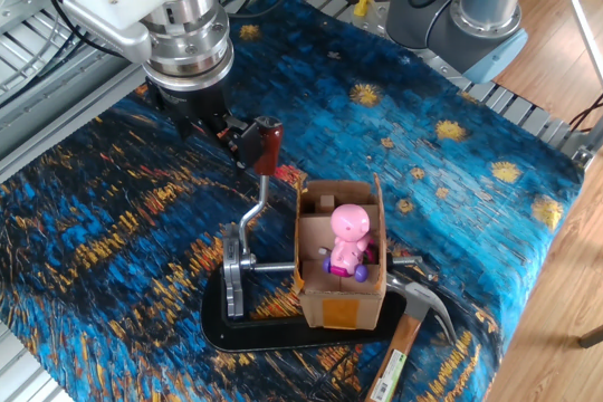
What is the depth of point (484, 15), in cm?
80.1
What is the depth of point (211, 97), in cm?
51.9
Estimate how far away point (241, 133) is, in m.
0.54
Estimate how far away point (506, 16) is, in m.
0.80
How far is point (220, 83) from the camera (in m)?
0.52
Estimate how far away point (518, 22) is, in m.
0.83
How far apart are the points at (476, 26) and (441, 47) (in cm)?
9.2
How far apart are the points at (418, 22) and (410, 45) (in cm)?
6.7
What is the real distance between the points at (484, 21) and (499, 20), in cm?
2.3
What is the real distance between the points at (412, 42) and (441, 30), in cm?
9.2
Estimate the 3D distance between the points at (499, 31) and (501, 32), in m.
0.004
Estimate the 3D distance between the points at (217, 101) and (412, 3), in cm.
53.4
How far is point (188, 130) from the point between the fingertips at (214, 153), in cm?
4.6
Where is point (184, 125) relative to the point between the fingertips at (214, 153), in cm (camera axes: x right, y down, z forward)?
-3.6, -3.4, -0.8
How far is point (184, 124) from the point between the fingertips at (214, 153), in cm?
5.1
